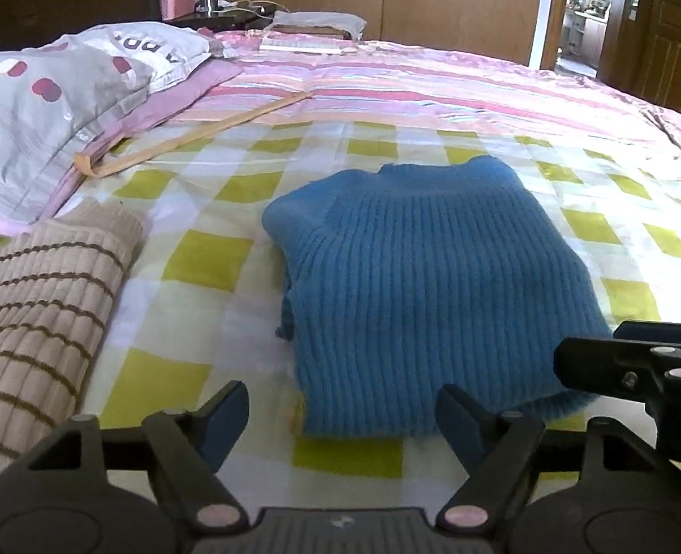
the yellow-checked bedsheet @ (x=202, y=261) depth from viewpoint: 29.3 cm
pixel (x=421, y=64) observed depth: 87.1 cm
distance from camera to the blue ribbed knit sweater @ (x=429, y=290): 20.6 cm
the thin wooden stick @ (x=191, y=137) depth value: 50.2 cm
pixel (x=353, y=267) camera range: 21.3 cm
